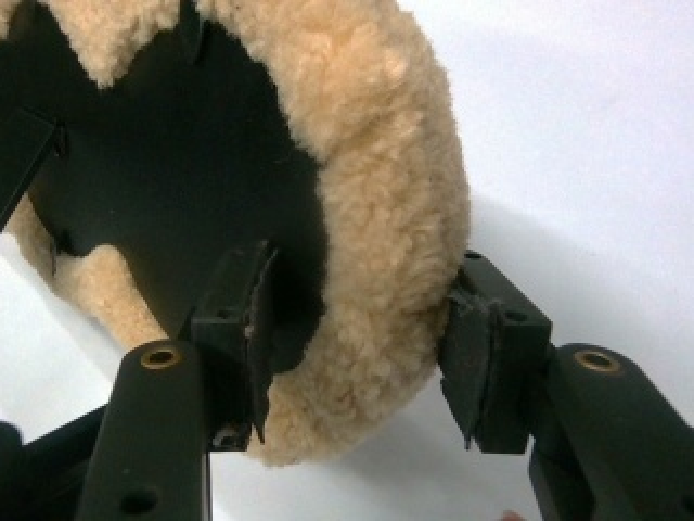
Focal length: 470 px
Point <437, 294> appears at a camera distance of 9.0 centimetres.
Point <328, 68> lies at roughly 7.9 centimetres from the camera.
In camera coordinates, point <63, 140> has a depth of 16.8 centimetres.
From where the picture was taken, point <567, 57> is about 24.4 centimetres away.
